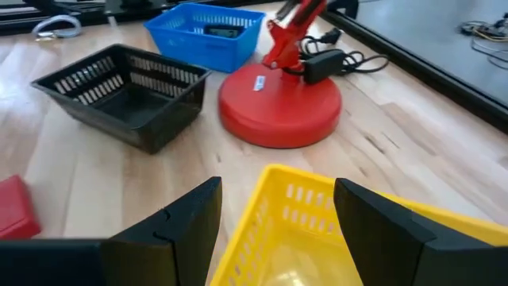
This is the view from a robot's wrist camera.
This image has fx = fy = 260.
[INFO] the black slatted plastic basket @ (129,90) forward distance from tips along the gripper's axis: 25.8 cm
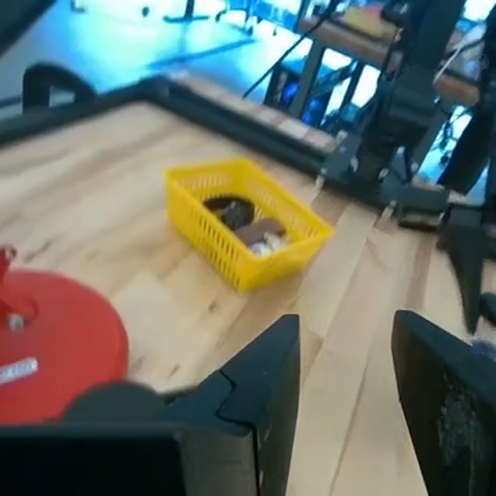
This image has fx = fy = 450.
[INFO] the yellow basket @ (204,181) forward distance from tips along the gripper's axis: 38.9 cm
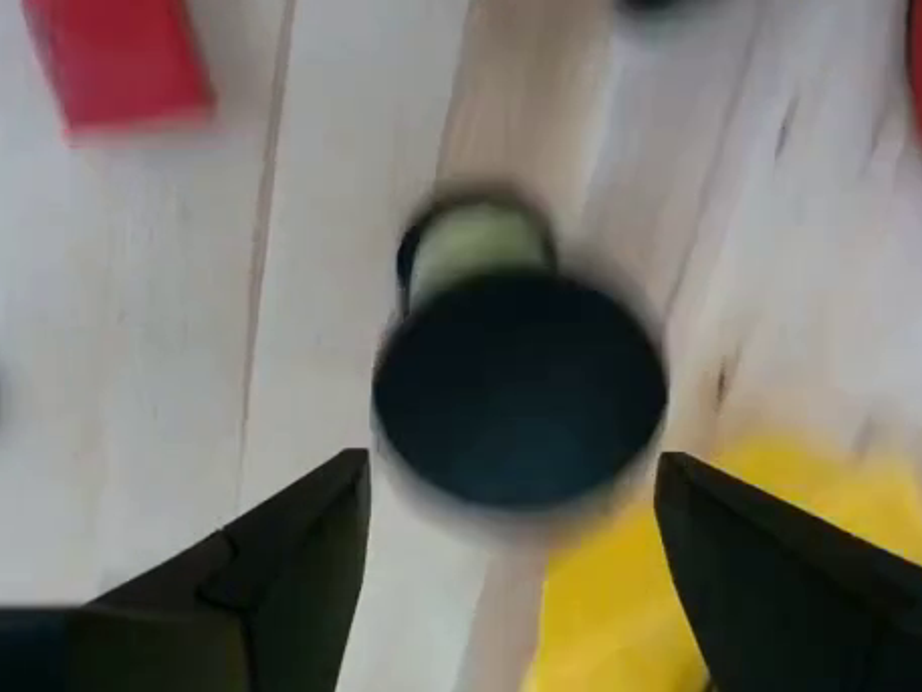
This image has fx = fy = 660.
[INFO] the red block @ (113,43) forward distance from tips along the gripper's axis: 7.6 cm
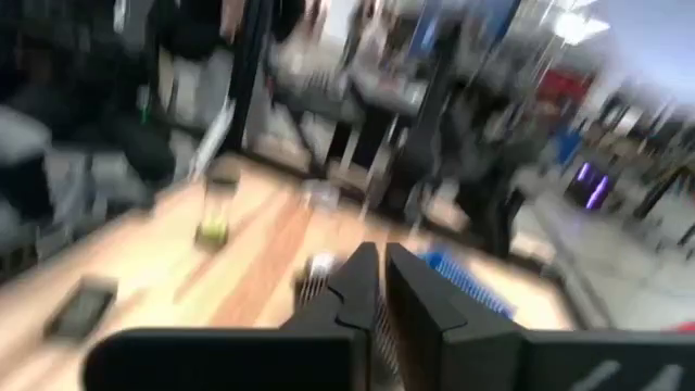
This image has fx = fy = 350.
[INFO] the small sand timer forward distance from tips along the gripper's axis: 34.5 cm
